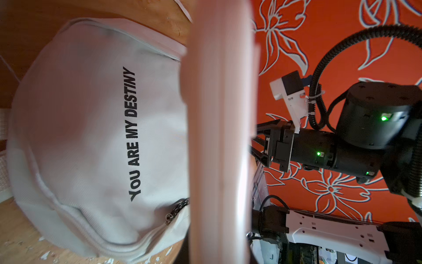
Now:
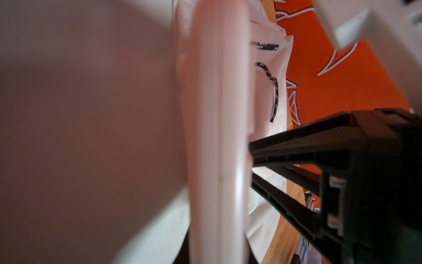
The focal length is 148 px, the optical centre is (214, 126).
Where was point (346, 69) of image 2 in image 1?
[274, 72]
